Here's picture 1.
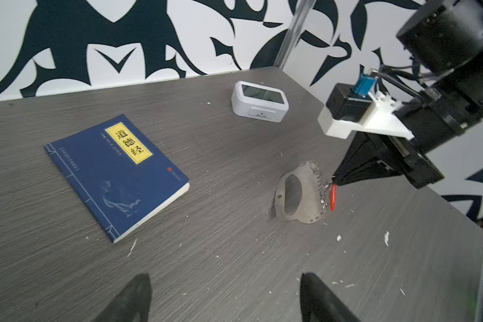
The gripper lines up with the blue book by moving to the left.
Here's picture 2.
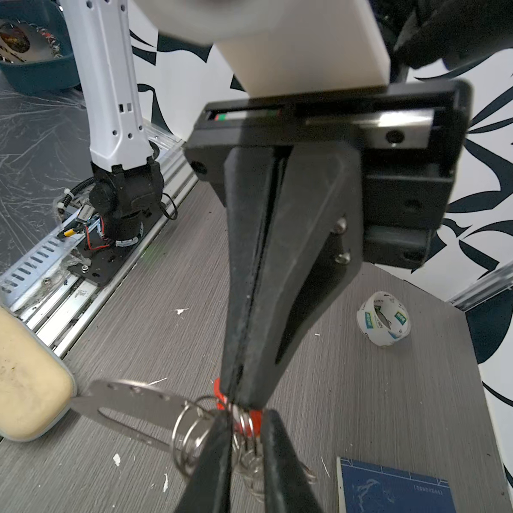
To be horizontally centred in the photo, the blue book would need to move left.
